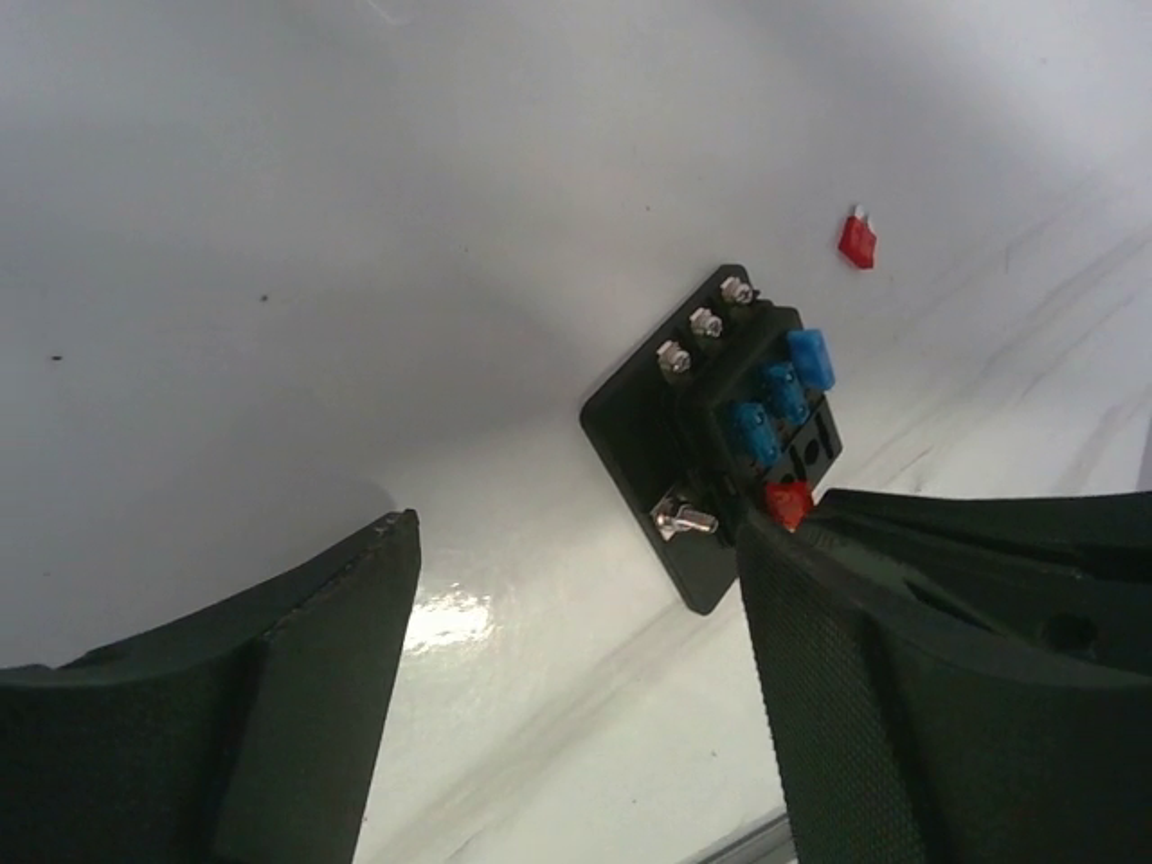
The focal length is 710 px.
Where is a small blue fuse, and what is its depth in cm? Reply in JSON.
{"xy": [805, 342], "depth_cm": 19.3}
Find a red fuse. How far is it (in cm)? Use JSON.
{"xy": [857, 242], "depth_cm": 24.3}
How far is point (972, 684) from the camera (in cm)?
6.6
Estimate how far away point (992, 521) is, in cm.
15.4
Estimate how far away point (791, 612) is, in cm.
11.4
